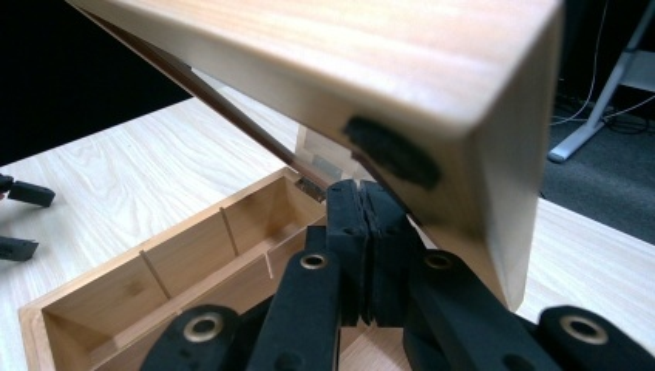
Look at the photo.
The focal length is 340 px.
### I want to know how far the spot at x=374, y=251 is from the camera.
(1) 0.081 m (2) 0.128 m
(1)

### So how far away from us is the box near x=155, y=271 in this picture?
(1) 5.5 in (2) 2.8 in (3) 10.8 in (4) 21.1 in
(3)

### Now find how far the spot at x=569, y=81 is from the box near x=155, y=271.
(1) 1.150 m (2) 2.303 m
(2)

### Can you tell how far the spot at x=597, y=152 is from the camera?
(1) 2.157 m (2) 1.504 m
(2)

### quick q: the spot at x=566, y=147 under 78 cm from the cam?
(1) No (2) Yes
(1)

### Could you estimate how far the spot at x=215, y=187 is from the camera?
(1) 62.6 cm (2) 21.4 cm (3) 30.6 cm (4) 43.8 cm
(4)

